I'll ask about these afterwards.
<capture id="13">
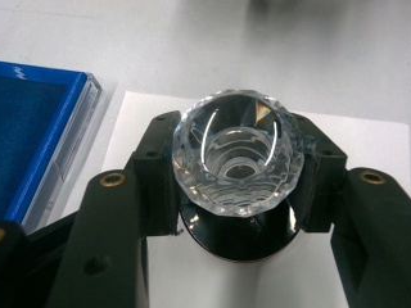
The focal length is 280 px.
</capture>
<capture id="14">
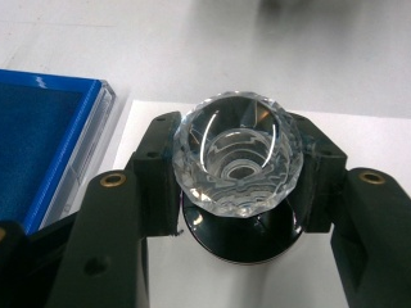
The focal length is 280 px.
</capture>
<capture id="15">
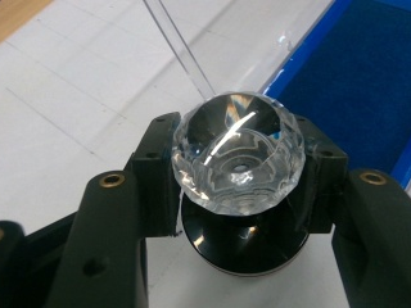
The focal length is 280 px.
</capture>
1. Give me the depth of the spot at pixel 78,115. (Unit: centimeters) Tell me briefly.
Close to 19.2 cm.
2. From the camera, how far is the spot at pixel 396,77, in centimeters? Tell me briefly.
Around 14.6 cm.
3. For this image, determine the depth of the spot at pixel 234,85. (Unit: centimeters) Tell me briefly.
Its depth is about 18.1 cm.
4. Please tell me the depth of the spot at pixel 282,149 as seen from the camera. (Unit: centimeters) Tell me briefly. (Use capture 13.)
It's 8.6 cm away.
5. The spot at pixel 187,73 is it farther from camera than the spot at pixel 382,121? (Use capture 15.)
yep
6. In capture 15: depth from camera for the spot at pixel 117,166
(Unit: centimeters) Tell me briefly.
16.9 cm from the camera.
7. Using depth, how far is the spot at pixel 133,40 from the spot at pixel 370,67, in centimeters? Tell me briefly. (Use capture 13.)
It's about 13.9 cm.
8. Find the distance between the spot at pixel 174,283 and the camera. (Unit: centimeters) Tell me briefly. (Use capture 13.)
Roughly 11.8 cm from the viewpoint.
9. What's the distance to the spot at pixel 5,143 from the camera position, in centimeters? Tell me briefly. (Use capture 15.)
19.2 cm.
